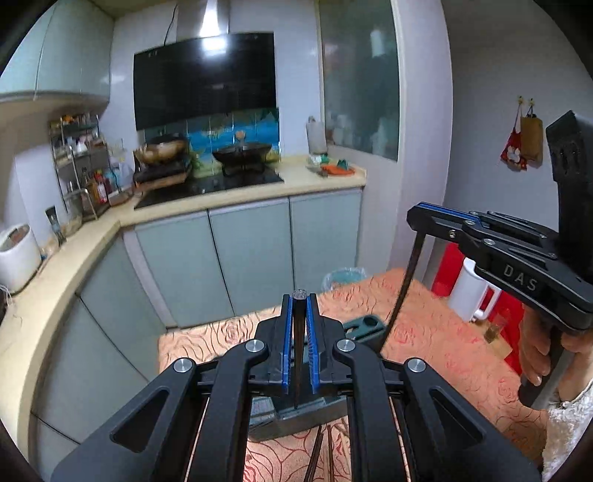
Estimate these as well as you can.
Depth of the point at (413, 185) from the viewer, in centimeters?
83
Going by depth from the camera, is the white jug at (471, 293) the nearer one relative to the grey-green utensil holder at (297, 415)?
No.
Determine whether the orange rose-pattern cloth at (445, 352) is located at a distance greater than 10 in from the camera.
Yes.
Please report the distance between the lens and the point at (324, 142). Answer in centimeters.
136
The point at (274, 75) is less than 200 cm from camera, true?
Yes.
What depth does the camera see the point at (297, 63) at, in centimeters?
113
